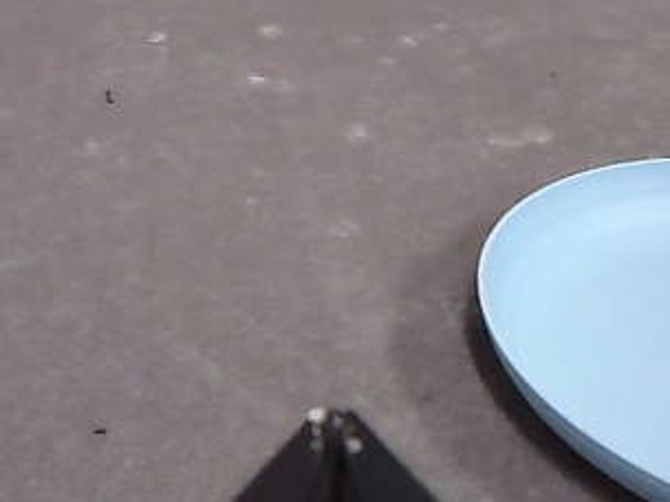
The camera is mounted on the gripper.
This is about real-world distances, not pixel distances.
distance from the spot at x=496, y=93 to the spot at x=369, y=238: 0.161 m
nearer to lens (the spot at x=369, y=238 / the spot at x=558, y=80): the spot at x=369, y=238
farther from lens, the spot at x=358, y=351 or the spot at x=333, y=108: the spot at x=333, y=108
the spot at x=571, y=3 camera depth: 0.635 m
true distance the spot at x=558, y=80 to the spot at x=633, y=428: 0.275 m
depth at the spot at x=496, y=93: 0.518 m
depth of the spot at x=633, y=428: 0.302 m
